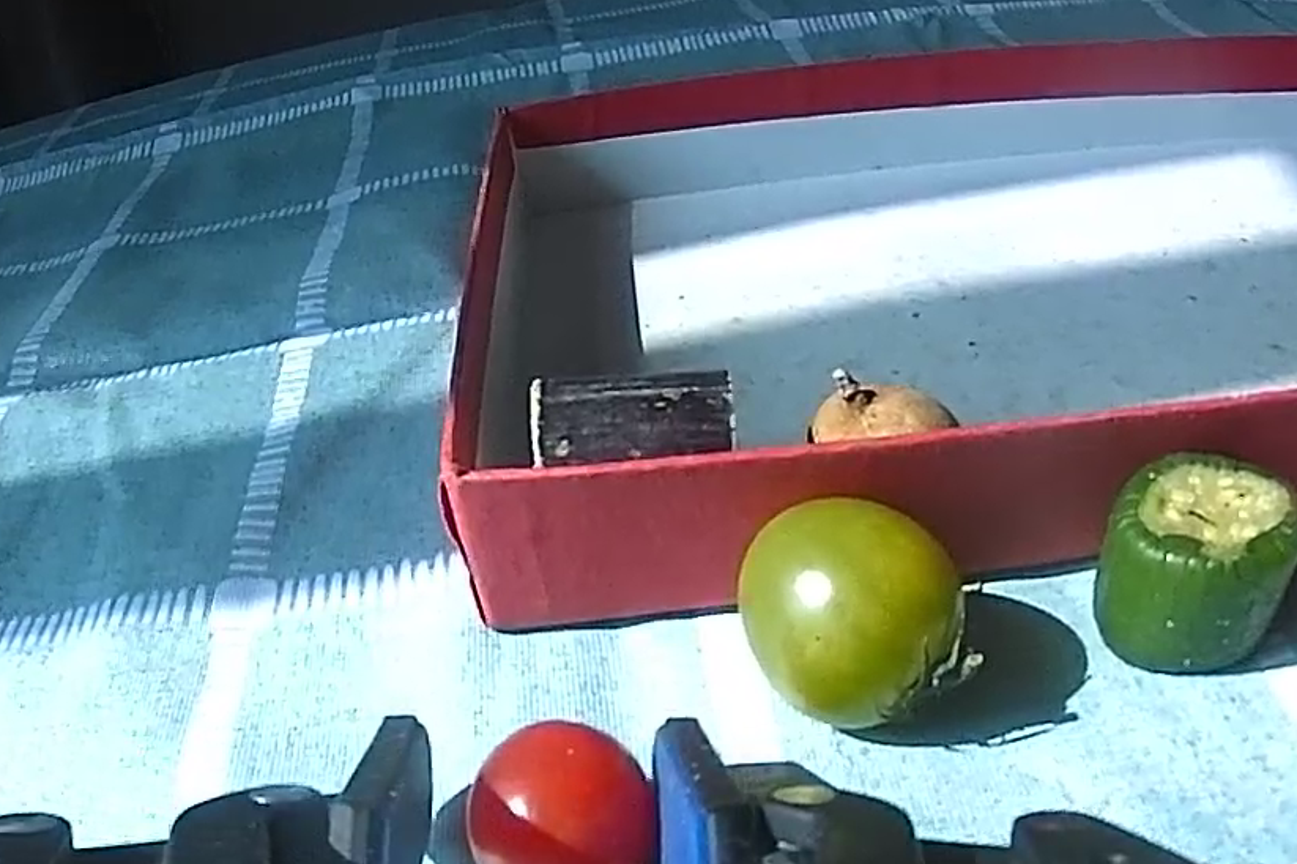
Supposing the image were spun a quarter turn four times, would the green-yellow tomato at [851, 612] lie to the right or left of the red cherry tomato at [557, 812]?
Right.

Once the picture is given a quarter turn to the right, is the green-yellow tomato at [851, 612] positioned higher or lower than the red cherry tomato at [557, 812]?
Lower.

